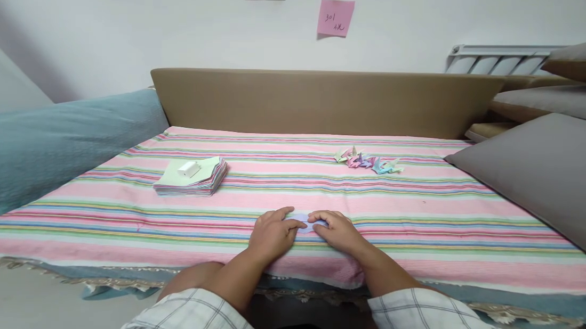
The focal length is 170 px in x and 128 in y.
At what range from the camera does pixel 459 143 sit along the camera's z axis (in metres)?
0.805

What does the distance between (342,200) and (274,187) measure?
0.186 metres

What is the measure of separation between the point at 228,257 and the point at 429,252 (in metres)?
0.384

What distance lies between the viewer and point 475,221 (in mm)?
409

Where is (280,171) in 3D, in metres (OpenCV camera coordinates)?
(-0.042, 0.030, 0.560)

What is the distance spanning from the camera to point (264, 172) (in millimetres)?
553

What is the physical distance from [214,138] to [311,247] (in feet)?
2.124

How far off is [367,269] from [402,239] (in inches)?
5.39

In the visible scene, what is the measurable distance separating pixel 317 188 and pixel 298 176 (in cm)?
8.1

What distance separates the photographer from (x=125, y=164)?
0.566 m

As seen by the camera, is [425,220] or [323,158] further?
[323,158]

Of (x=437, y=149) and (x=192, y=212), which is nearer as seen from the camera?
(x=192, y=212)

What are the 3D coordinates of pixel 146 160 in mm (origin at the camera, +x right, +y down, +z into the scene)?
(-516, -21, 594)

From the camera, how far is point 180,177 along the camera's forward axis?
438 millimetres

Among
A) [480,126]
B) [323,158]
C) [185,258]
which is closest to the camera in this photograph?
[185,258]

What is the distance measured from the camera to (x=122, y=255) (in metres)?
0.353

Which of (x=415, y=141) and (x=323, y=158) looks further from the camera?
(x=415, y=141)

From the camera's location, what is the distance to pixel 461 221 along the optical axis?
406 mm

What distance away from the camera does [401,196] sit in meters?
0.459

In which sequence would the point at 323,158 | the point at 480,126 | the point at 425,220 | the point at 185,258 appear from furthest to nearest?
the point at 480,126, the point at 323,158, the point at 425,220, the point at 185,258

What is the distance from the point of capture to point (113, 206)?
0.416 metres

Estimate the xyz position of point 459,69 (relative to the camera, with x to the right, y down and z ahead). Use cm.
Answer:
(79.3, -60.0, 78.0)

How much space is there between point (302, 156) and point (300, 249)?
403mm
